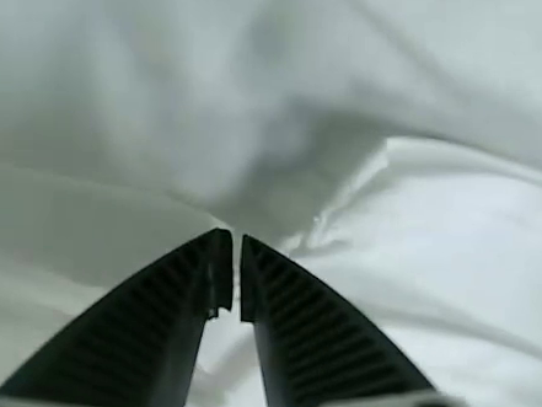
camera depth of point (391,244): 15.5 cm.
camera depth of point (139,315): 10.3 cm.
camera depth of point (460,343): 16.8 cm.
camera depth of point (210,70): 13.8 cm.
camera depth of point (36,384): 8.5 cm.
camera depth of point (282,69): 13.8 cm.
